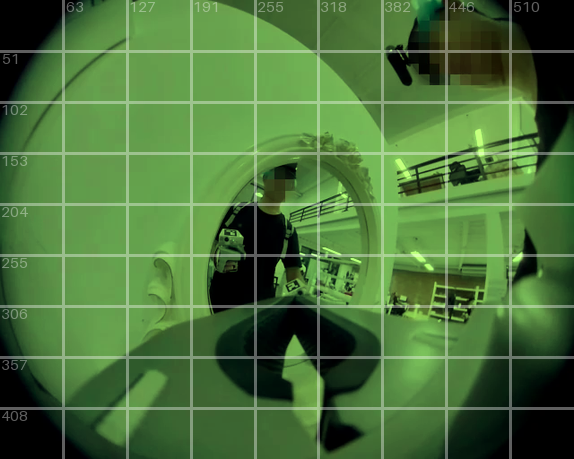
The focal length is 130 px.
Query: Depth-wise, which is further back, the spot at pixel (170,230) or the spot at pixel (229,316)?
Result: spot at pixel (170,230)
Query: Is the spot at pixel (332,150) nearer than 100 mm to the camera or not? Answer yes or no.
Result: No.
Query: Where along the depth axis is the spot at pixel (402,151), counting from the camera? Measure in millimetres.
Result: 3248
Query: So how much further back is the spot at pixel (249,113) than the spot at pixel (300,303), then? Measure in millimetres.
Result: 147
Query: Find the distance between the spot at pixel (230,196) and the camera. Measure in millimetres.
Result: 219
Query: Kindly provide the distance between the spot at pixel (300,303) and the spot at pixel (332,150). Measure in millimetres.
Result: 369
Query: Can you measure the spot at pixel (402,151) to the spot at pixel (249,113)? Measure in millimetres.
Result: 5248
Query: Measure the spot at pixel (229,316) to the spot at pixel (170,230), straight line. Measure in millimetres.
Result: 206
